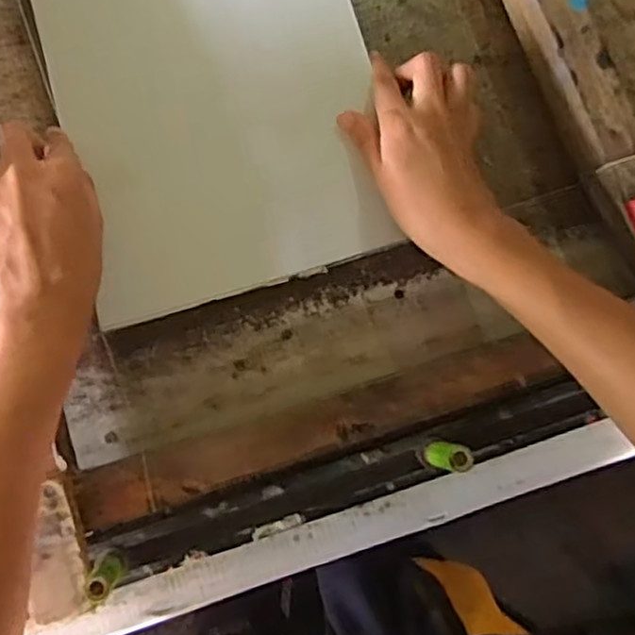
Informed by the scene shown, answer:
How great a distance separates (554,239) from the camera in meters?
0.479

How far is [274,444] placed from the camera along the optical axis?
393 mm

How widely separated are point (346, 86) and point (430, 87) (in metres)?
0.055

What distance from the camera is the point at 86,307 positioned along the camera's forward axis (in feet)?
1.221

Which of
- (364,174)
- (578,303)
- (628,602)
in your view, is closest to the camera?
(578,303)

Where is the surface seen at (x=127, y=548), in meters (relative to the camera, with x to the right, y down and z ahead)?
(-0.104, 0.122, 0.393)

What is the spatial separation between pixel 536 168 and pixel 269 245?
184 millimetres

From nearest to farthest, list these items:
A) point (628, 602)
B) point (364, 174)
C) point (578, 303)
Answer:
1. point (578, 303)
2. point (364, 174)
3. point (628, 602)

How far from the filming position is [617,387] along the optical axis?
1.215 feet

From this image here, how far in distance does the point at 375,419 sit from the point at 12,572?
0.196 meters

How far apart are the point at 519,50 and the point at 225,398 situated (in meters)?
0.298

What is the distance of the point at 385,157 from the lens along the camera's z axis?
0.418m

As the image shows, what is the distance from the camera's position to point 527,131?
1.570 feet

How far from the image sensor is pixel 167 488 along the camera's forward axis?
382 mm

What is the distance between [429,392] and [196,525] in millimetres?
146

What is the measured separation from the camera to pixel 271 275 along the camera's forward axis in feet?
1.446

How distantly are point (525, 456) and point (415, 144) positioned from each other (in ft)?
0.668

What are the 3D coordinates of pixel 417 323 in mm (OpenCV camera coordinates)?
(60, 1, 461)

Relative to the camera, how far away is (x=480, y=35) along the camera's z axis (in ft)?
1.576

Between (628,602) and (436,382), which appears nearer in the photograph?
(436,382)

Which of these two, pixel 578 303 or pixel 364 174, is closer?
pixel 578 303

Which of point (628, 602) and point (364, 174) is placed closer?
point (364, 174)

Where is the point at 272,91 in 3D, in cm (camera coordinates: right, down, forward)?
(-3.0, -14.6, 44.4)
